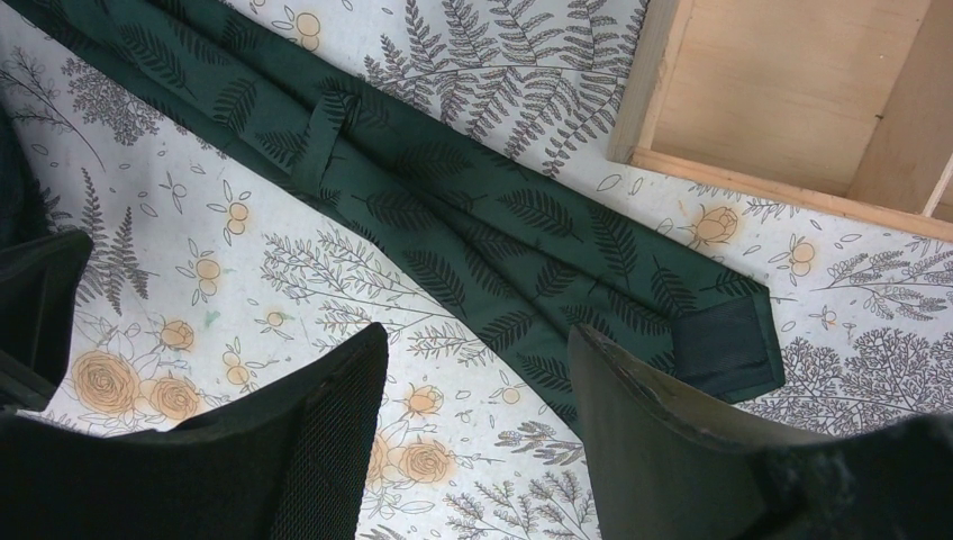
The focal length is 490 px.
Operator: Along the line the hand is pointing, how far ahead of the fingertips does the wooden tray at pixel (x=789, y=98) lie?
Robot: 114 mm
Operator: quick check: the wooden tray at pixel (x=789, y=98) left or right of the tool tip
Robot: right
